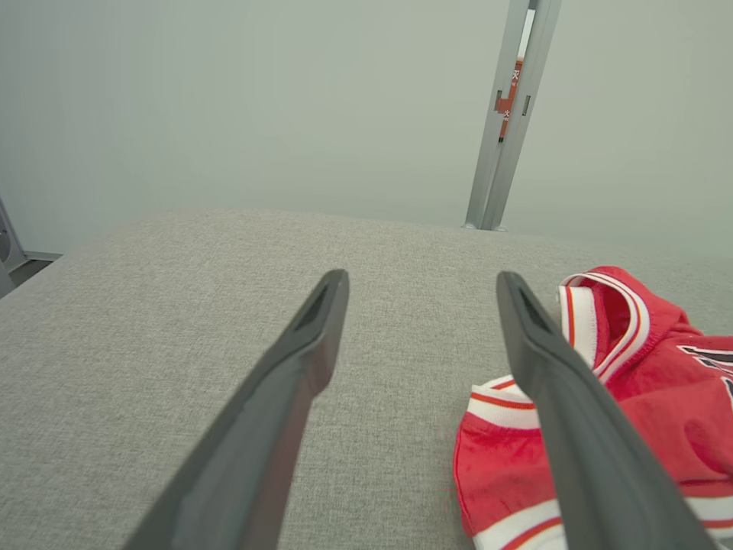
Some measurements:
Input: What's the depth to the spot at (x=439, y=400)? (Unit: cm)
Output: 22.7
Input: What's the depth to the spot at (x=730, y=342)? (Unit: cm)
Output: 19.2
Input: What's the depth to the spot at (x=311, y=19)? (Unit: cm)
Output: 58.8
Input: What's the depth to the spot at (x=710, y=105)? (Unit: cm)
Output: 58.5
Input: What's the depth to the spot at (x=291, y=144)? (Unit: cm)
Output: 70.0
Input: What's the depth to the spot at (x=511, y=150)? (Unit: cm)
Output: 67.0
